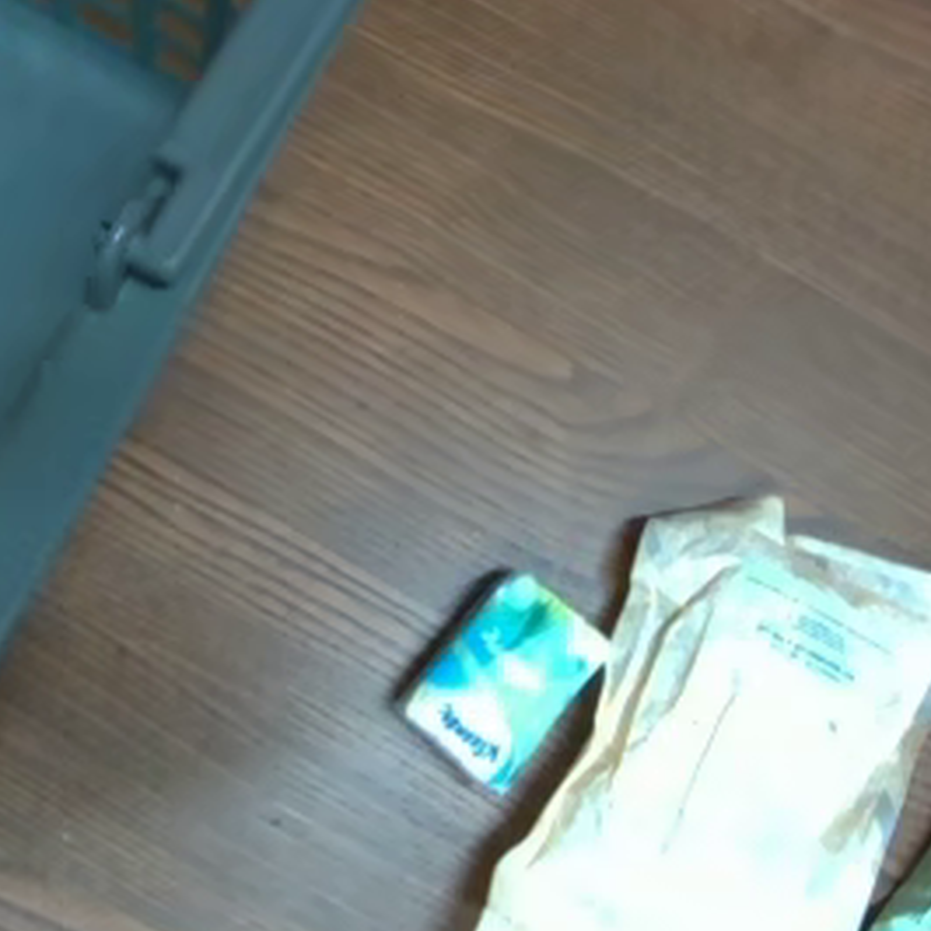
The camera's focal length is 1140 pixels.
> how wide the small teal packet is? No need to be exact. Tell me briefly.
7 cm or so.
> distance from the small teal packet at (498, 687) to the beige pouch at (743, 785)? No need to be exact. Answer in a sentence.
The distance is about 10 cm.
